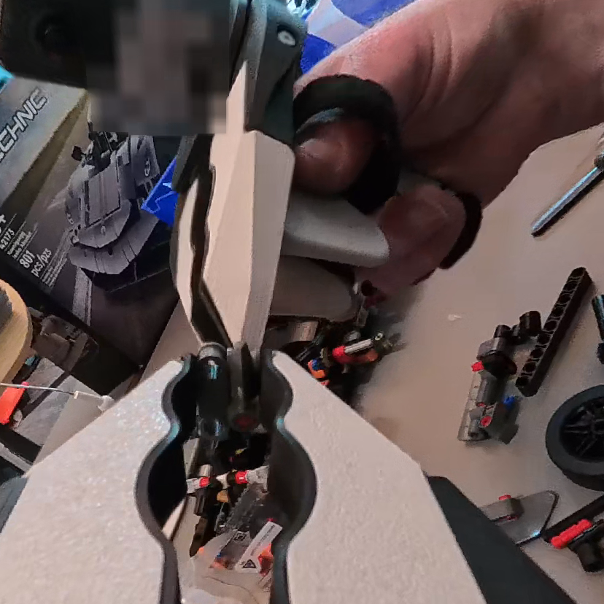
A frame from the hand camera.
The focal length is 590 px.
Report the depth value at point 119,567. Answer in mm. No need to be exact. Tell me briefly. It's roughly 70 mm from the lens.
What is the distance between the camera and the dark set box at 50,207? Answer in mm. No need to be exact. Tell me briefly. 589 mm, roughly.
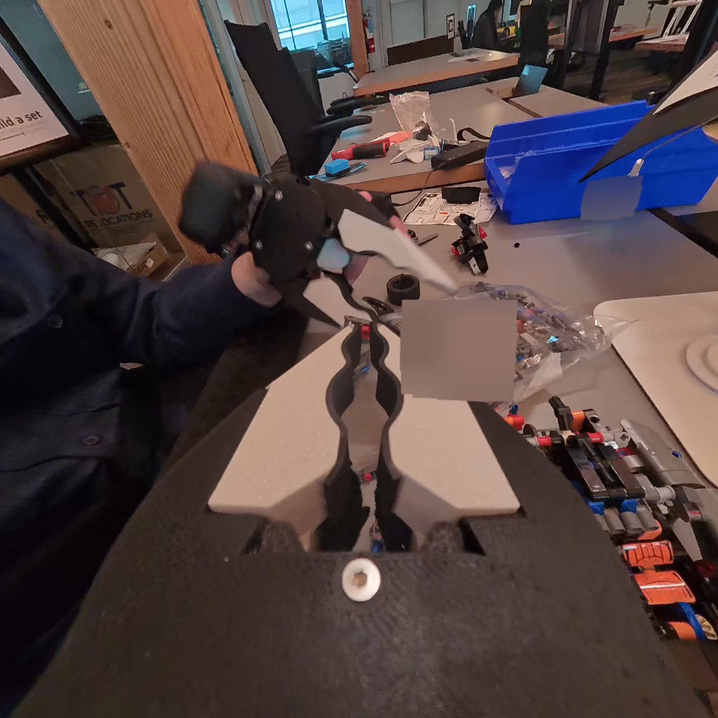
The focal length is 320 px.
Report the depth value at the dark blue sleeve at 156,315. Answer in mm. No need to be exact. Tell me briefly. It's roughly 416 mm from the lens.
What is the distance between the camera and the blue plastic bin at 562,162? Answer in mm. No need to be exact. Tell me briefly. 441 mm, roughly.
